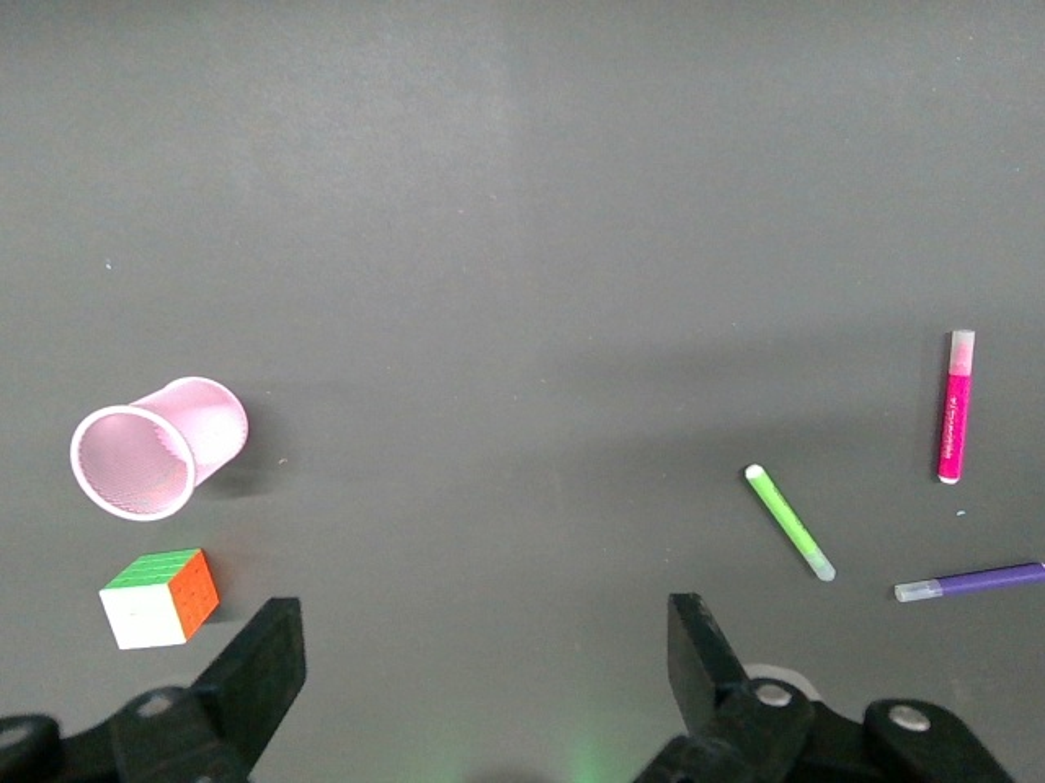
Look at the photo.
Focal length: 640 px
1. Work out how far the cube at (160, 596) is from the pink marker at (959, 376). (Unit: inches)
approximately 27.0 inches
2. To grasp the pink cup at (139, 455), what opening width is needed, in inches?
approximately 3.3 inches
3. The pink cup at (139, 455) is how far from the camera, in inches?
approximately 19.9 inches
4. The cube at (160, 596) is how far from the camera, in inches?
approximately 21.0 inches
